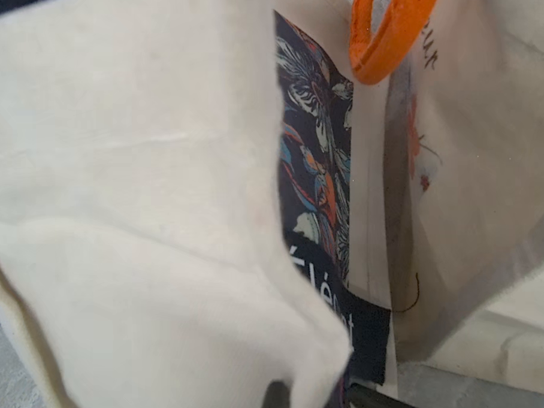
**Question:** I want to know how far the spot at pixel x=492, y=151 is from the camera.
(A) 4.2 centimeters
(B) 14.0 centimeters
(C) 9.4 centimeters
(D) 6.3 centimeters
**Answer:** B

**Question:** Please compute the straight-line distance between the spot at pixel x=24, y=66 and the spot at pixel x=127, y=141. [cm]
**Answer:** 2.0 centimeters

**Question:** Compute the norm of the vector from the spot at pixel x=120, y=196 to the spot at pixel x=422, y=132.
(A) 14.6 centimeters
(B) 24.7 centimeters
(C) 70.2 centimeters
(D) 41.6 centimeters
**Answer:** A

**Question:** How long would a straight line from the spot at pixel x=414, y=201 to the spot at pixel x=485, y=7 be?
(A) 6.7 centimeters
(B) 11.7 centimeters
**Answer:** B

**Question:** Depth of the spot at pixel x=24, y=66 from the viewer?
(A) 12.8 centimeters
(B) 23.0 centimeters
(C) 7.2 centimeters
(D) 41.3 centimeters
**Answer:** C

**Question:** Which is nearest the camera out of the spot at pixel x=422, y=132 and the spot at pixel x=127, y=141?
(A) the spot at pixel x=127, y=141
(B) the spot at pixel x=422, y=132
**Answer:** A

**Question:** Report the depth value at the spot at pixel x=414, y=201.
(A) 21.7 centimeters
(B) 5.1 centimeters
(C) 44.6 centimeters
(D) 10.5 centimeters
**Answer:** A

**Question:** depth from camera for the spot at pixel x=485, y=7
(A) 11.3 centimeters
(B) 20.3 centimeters
**Answer:** A

